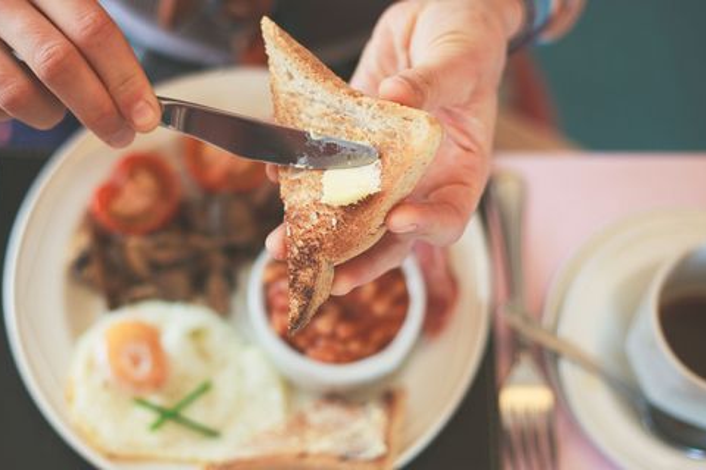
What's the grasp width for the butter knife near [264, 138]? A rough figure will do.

Around 16 millimeters across.

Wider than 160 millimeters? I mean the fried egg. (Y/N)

N

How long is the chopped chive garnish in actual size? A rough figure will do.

My estimate is 50 millimeters.

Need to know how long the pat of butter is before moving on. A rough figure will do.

27 millimeters or so.

